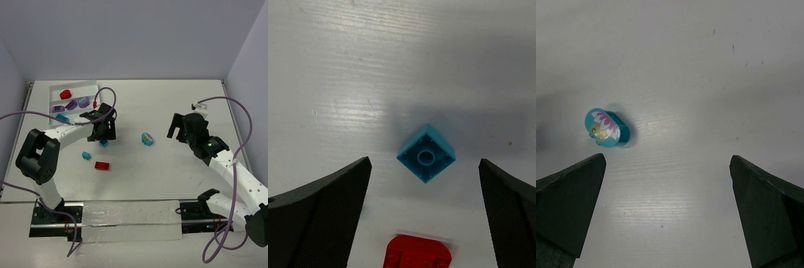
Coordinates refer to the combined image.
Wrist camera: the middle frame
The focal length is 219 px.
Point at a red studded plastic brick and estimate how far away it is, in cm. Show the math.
Position in the image: (417, 257)
Edges: (386, 251), (449, 251)
Apparent size = 449 - 386 = 63 px
Actual size: about 6.1 cm
Depth = focal length * actual size / apparent size = 219 * 6.1 / 63 = 21.2 cm
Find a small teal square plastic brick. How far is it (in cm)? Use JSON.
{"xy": [426, 153], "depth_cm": 17.0}
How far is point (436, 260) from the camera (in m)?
0.21
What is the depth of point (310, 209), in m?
0.08
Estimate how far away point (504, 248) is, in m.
0.10
